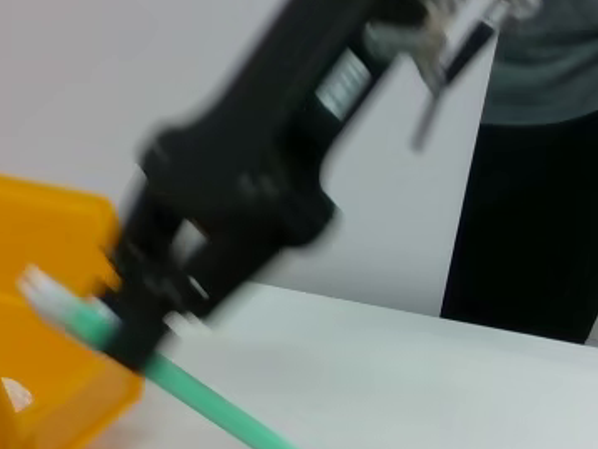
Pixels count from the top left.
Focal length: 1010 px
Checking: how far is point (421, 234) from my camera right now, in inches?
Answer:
~32.3 inches
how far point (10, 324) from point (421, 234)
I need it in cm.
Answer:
~40.1 centimeters
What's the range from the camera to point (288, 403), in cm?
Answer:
~58.5 centimeters
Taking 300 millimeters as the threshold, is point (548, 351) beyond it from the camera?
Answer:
yes
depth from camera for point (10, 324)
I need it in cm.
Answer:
~50.6 centimeters
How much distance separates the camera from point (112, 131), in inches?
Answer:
~32.4 inches
